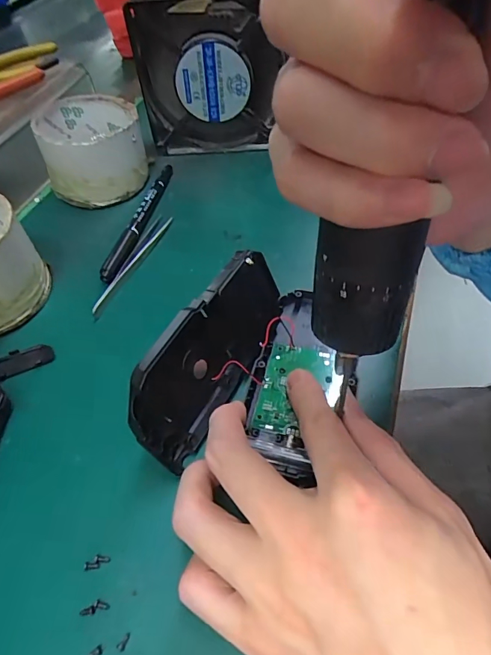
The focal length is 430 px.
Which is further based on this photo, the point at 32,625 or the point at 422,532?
the point at 32,625

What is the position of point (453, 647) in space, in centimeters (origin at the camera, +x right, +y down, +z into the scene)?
(6.4, 9.9, 13.2)

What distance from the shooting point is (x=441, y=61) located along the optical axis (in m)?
0.093

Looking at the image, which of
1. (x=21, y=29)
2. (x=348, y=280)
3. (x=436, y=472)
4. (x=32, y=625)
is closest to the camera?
(x=348, y=280)

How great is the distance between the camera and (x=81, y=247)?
332 millimetres

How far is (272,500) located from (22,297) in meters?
0.210

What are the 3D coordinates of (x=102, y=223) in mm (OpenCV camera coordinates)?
(-116, -85, 347)

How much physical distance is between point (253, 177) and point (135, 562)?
30.1 centimetres

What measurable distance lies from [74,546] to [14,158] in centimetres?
38.9

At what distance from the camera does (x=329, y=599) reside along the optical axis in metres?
0.143

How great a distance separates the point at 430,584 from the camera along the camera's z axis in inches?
5.40

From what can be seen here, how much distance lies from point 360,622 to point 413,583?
21mm

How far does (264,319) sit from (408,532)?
13.5 cm

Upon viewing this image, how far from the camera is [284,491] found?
163 millimetres

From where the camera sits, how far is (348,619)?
0.459 ft

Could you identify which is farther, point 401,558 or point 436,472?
point 436,472

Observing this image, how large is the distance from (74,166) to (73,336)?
0.461 feet

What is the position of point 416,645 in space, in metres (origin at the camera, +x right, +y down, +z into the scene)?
(0.054, 0.100, 0.133)

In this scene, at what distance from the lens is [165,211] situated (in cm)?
34.5

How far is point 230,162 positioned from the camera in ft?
1.275

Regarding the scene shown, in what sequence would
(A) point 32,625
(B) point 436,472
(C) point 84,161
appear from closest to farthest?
(A) point 32,625 → (C) point 84,161 → (B) point 436,472

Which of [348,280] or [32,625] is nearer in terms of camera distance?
[348,280]

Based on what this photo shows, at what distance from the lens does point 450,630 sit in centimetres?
13.4
